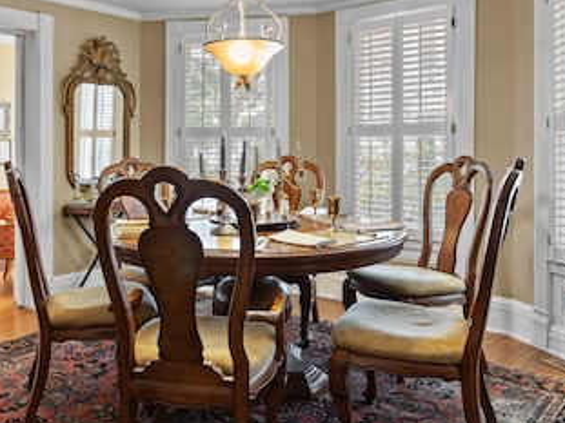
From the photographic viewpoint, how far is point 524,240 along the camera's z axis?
12.6ft

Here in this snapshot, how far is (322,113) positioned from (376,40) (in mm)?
739

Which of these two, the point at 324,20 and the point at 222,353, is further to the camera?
the point at 324,20

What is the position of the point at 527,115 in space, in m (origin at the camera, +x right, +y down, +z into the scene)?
(1.54, -0.63, 3.71)

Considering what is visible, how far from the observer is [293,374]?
2832 millimetres

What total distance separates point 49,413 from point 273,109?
3.08 metres

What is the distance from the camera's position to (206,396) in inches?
73.2

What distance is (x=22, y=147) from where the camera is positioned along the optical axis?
4292mm

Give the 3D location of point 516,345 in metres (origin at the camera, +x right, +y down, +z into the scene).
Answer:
(1.43, 0.81, 3.77)

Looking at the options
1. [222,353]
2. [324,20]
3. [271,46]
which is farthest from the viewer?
[324,20]

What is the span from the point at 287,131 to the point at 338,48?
0.82 m

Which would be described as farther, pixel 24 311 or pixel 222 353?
pixel 24 311

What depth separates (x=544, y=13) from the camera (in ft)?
11.5

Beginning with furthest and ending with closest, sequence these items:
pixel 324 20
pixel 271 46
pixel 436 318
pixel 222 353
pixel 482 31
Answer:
pixel 324 20 → pixel 482 31 → pixel 271 46 → pixel 436 318 → pixel 222 353

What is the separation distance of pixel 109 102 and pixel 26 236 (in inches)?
107

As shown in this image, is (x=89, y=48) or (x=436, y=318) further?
(x=89, y=48)

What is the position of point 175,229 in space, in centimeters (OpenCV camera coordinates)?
(-33, 5, 168)

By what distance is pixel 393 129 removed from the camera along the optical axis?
4399 mm

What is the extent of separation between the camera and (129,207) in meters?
3.78

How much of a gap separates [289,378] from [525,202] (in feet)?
6.54

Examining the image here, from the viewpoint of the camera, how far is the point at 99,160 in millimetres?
4671

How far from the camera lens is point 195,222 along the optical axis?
3024 millimetres

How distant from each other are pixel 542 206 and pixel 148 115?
3.23 meters
